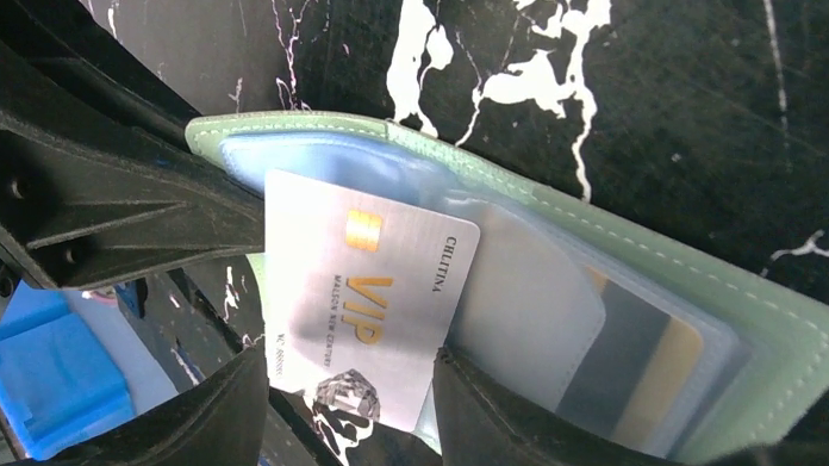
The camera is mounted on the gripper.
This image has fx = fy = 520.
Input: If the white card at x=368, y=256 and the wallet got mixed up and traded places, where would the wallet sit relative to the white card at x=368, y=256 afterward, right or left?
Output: left
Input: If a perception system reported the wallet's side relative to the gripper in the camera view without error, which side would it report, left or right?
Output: right
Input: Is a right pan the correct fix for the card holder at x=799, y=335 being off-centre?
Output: yes
